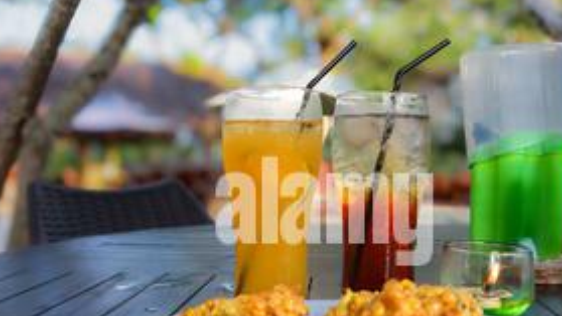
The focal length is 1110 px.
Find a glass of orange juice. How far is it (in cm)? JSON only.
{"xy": [272, 182], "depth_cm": 78.8}
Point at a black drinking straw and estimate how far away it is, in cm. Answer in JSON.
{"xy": [303, 109], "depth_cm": 76.4}
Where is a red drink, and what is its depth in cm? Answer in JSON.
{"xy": [385, 170], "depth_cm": 77.3}
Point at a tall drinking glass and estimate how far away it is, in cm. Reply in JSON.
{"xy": [518, 143], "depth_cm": 86.4}
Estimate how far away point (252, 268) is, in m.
0.778
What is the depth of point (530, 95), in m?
0.860
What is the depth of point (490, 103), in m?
0.863
